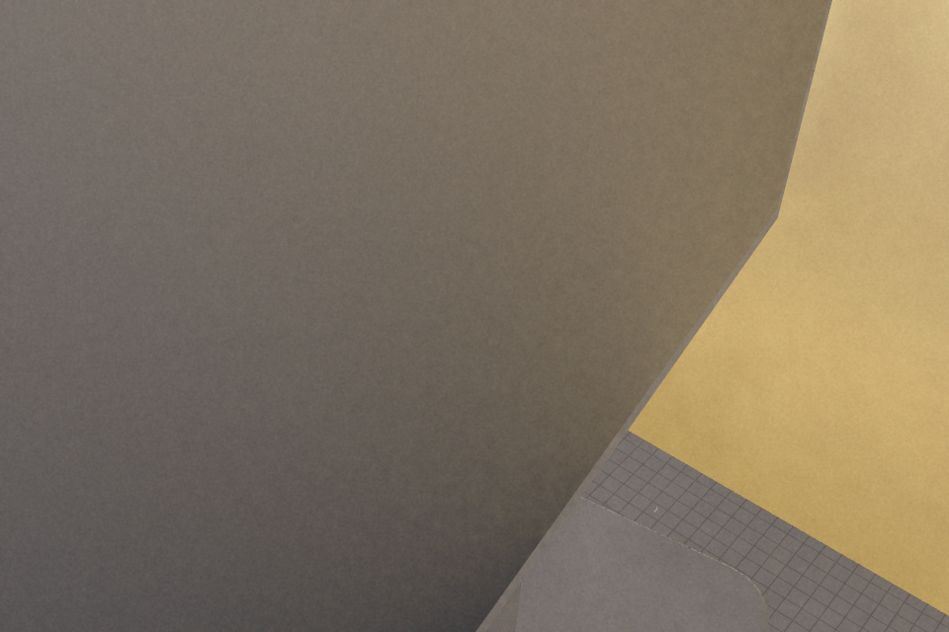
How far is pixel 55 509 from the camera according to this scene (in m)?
0.195

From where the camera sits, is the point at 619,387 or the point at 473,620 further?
the point at 619,387

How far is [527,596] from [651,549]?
0.208ft

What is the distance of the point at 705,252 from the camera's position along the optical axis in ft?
1.726

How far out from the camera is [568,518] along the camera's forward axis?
0.570 metres

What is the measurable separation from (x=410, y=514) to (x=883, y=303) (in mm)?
392

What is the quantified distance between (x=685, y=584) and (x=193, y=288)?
0.387 meters

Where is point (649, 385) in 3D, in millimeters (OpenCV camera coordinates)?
(75, 30, 528)

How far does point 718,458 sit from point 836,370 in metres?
0.124

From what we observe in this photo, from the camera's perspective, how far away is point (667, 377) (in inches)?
30.65

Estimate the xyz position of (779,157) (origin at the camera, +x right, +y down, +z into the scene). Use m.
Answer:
(0.145, -0.075, 0.589)

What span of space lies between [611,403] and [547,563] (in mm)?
105

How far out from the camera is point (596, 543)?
1.837ft

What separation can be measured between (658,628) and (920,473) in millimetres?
236

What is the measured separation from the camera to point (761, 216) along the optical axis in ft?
1.983

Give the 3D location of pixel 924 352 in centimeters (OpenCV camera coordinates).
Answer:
(23.4, 1.9, 64.4)

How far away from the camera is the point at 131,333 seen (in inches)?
7.71

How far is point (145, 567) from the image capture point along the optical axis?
0.225 m

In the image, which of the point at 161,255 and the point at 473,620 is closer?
the point at 161,255

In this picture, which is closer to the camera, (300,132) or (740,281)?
(300,132)

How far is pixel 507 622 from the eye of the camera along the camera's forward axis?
1.661ft

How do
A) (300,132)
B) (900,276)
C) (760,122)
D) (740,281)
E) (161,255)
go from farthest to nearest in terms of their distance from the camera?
(740,281) → (900,276) → (760,122) → (300,132) → (161,255)

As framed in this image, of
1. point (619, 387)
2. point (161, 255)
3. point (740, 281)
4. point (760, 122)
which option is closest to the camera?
point (161, 255)
